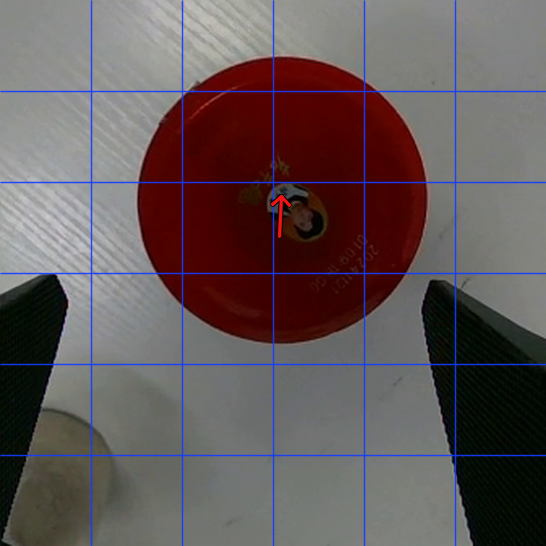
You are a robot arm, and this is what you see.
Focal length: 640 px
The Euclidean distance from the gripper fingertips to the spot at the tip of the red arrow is 2.5 cm.
